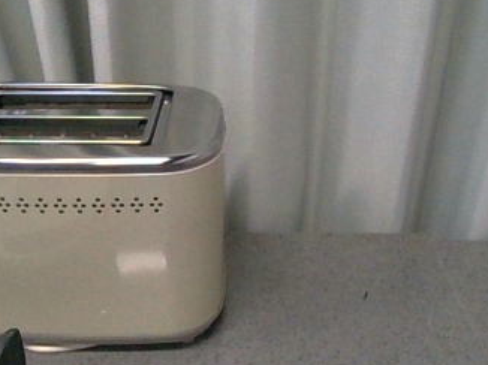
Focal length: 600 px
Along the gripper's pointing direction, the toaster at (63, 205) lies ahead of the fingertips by 28.5 centimeters.
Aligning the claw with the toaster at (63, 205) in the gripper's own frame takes 11.0 centimeters to the left and 13.4 centimeters down.
